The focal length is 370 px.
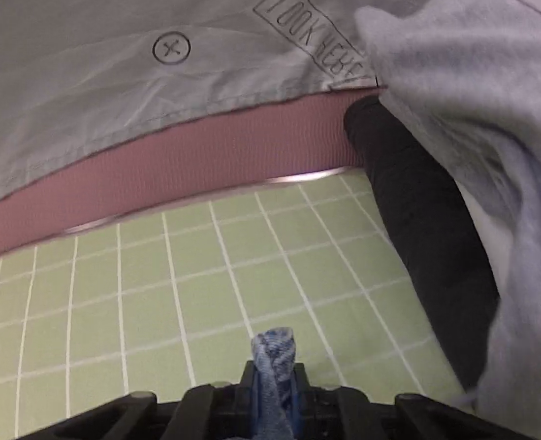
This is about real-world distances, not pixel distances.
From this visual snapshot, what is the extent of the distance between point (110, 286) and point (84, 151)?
0.106 meters

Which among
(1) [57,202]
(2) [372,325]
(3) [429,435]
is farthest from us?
(1) [57,202]

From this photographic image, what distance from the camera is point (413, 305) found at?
22.1 centimetres

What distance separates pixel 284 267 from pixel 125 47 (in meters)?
0.194

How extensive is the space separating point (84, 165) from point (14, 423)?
0.191m

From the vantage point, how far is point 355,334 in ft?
0.676

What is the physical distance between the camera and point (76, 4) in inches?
7.46

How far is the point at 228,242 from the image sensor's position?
26.8 centimetres

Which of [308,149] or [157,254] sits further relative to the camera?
[308,149]

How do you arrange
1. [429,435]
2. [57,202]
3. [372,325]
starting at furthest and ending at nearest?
[57,202] → [372,325] → [429,435]

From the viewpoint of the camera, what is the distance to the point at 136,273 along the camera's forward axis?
247 mm

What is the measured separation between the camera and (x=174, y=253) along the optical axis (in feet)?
0.857

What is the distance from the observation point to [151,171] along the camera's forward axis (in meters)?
0.275

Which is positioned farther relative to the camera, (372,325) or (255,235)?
(255,235)

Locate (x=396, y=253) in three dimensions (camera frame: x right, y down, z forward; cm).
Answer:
(9.2, 2.3, 25.8)

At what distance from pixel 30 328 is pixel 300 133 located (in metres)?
0.254

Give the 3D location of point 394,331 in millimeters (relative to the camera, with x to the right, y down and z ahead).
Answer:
(76, 66, 207)

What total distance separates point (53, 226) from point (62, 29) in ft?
0.511

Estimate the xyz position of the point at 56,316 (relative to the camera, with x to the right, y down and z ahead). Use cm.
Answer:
(-15.0, 6.2, 21.9)

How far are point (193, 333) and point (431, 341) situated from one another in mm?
146

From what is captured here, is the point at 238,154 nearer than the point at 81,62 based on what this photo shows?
No

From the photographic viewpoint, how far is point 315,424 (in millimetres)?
82

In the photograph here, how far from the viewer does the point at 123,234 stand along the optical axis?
0.278 meters
